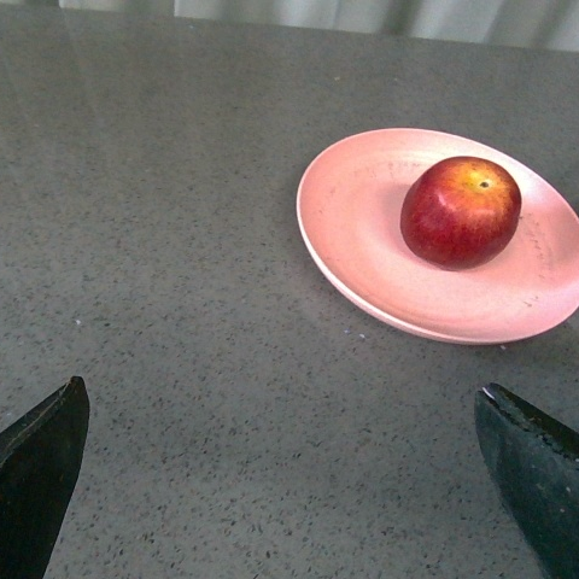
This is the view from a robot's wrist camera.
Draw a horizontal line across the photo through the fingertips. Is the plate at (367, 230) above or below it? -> above
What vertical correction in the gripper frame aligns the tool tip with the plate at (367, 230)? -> down by 7.8 centimetres
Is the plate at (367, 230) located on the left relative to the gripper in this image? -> no
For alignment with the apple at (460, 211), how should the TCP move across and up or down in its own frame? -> right by 14.4 centimetres, down by 4.2 centimetres
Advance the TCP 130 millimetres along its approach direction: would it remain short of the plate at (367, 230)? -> yes
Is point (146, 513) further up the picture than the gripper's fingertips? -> no
